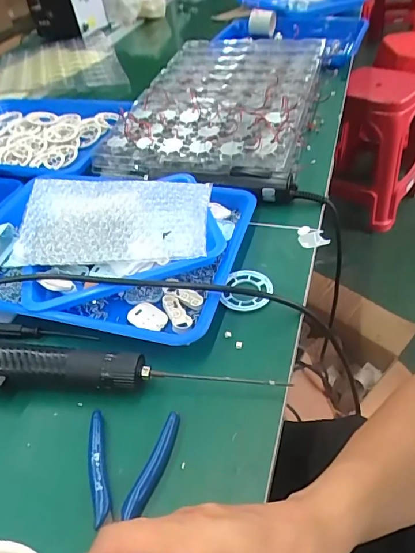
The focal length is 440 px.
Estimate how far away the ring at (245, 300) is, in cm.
47.0
